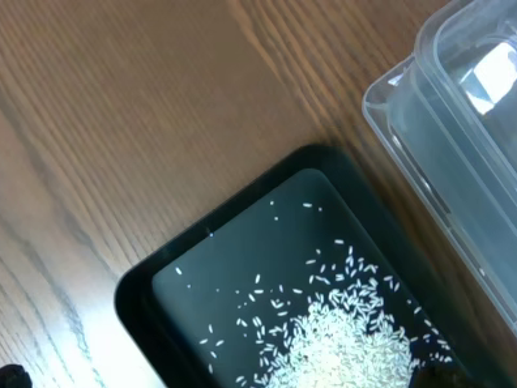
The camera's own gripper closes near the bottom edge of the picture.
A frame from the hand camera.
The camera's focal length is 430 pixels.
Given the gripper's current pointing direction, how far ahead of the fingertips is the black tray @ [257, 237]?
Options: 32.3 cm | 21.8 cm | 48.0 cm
21.8 cm
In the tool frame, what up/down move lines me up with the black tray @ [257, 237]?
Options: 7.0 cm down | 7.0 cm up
7.0 cm down
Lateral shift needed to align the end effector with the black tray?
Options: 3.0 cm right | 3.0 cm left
3.0 cm right
